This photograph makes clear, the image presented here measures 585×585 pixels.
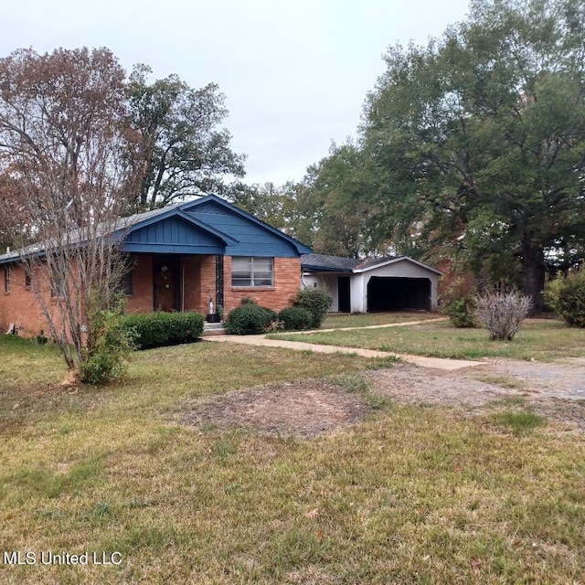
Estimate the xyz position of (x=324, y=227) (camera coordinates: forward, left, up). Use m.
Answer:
(42.06, -2.67, 5.54)

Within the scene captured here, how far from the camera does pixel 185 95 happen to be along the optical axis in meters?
32.8

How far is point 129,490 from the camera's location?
11.6 ft

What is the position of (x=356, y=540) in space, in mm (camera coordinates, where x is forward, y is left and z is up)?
(2809, -359, -1404)

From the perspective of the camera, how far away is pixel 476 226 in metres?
21.8

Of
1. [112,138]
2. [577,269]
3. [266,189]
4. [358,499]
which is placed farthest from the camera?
[266,189]

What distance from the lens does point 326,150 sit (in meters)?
39.2

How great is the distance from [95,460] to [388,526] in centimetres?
254

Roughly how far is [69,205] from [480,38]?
855 inches

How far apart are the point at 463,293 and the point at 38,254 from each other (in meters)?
14.1

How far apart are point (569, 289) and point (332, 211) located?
21.9m

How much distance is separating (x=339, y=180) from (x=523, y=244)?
996 centimetres

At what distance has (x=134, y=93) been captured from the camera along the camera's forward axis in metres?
31.5

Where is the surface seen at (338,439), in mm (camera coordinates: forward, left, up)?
(4547, -423, -1344)

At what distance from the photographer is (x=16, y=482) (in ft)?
12.4

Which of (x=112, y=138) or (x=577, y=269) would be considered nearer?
(x=112, y=138)

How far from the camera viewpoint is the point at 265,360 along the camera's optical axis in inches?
372

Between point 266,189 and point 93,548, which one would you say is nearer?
point 93,548

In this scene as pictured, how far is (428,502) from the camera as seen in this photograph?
3242 mm

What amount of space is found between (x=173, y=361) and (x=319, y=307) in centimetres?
893

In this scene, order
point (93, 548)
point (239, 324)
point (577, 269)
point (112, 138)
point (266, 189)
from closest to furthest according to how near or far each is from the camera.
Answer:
point (93, 548)
point (112, 138)
point (239, 324)
point (577, 269)
point (266, 189)

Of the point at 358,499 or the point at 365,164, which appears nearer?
the point at 358,499

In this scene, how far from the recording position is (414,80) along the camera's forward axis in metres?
23.3
